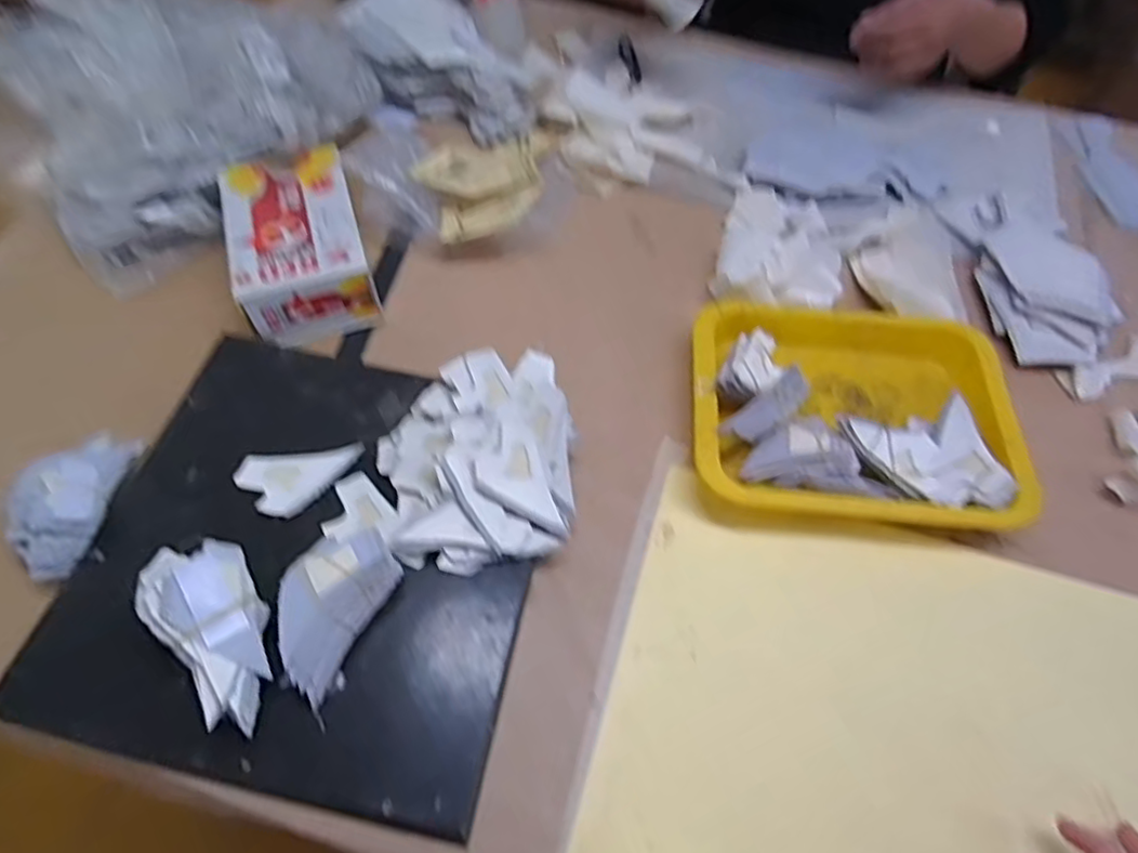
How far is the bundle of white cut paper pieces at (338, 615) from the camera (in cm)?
42.3
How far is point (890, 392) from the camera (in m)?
0.534
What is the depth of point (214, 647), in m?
0.385
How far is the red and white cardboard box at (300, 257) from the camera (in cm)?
59.2
